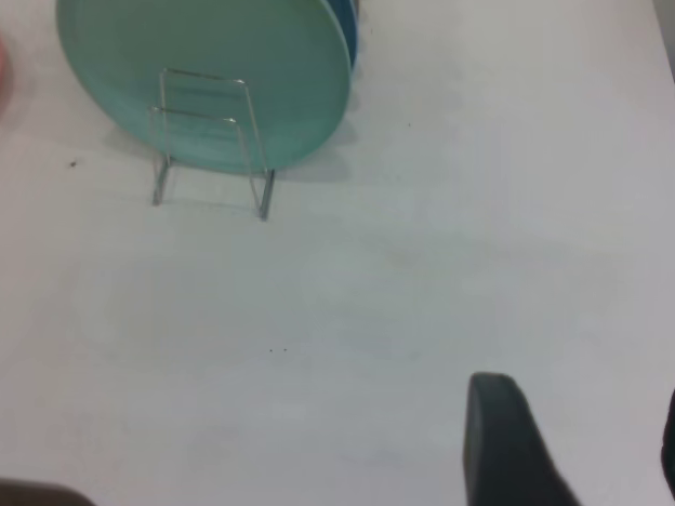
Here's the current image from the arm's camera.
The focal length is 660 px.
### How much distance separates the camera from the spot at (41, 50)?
59.0 cm

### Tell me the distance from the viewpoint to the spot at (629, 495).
41.9 cm

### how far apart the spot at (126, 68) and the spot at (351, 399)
27.9 cm

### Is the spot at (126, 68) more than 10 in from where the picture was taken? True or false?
True

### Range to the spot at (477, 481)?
9.1 cm

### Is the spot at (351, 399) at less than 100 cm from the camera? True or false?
True

